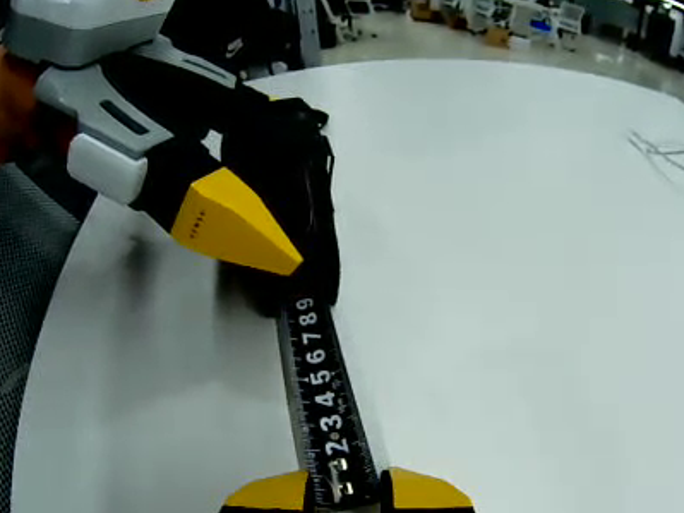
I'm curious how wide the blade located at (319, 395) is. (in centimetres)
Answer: 2.3 centimetres
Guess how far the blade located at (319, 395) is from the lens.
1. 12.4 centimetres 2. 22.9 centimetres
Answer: 1. 12.4 centimetres
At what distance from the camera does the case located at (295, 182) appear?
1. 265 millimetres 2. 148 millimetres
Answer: 2. 148 millimetres
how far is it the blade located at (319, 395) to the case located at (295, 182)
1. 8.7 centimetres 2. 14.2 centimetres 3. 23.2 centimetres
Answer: 1. 8.7 centimetres
